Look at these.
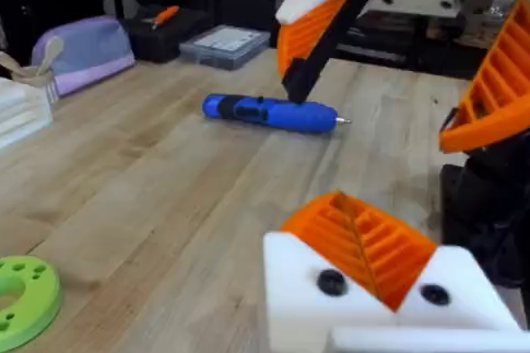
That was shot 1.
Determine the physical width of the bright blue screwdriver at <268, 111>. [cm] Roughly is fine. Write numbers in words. Four centimetres.
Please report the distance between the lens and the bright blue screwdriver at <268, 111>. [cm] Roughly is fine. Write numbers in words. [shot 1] Sixty centimetres.
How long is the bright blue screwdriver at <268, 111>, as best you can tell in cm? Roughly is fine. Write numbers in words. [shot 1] Twenty-three centimetres.
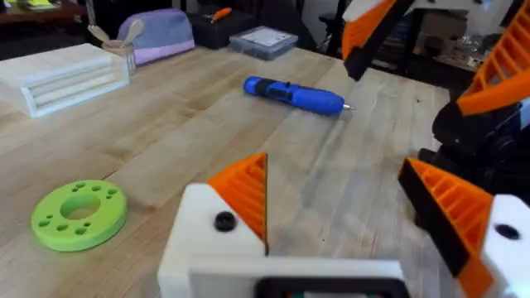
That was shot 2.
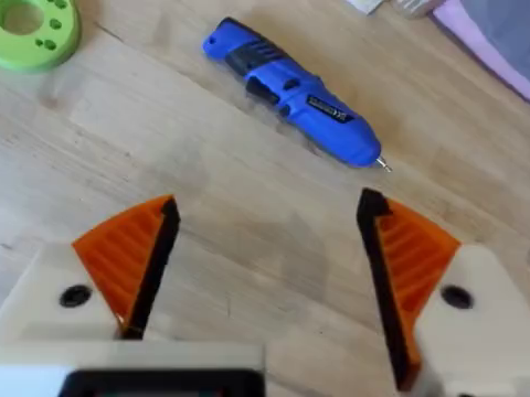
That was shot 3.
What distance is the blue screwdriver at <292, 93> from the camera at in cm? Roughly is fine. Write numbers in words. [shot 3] Thirty-nine centimetres.
